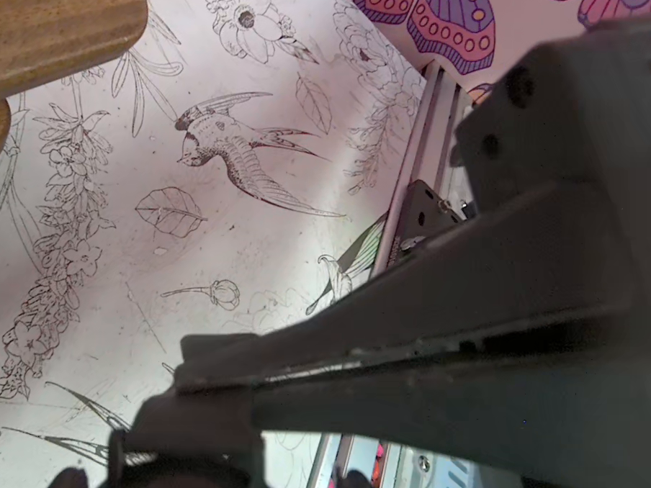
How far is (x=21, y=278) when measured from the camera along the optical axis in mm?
221

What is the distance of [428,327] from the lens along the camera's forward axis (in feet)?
0.298

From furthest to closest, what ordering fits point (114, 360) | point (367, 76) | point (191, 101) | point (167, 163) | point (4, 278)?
point (367, 76)
point (191, 101)
point (167, 163)
point (114, 360)
point (4, 278)

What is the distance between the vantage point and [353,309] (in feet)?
0.306

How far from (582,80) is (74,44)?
198mm

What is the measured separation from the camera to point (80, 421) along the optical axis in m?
0.220

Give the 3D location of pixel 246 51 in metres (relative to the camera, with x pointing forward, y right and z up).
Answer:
(0.404, -0.070, 0.155)

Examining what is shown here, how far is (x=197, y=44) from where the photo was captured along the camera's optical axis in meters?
0.367

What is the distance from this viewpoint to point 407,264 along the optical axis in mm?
95

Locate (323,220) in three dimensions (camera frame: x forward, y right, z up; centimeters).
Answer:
(39.2, -0.6, 1.8)

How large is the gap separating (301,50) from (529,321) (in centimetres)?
41.6

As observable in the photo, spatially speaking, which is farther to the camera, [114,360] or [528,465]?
[114,360]

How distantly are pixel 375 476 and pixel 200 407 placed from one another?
0.275 m

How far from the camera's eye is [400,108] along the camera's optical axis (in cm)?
53.7

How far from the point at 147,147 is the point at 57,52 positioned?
0.111 meters

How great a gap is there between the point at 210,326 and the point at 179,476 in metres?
0.218

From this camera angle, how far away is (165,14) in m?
0.355

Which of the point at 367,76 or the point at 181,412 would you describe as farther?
the point at 367,76

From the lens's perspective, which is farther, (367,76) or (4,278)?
(367,76)

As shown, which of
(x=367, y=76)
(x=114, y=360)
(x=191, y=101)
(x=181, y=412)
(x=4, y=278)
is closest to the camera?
(x=181, y=412)

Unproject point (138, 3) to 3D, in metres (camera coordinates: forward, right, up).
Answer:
(0.231, -0.097, 0.117)

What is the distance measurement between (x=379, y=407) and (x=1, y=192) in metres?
0.232

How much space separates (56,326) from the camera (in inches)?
8.90
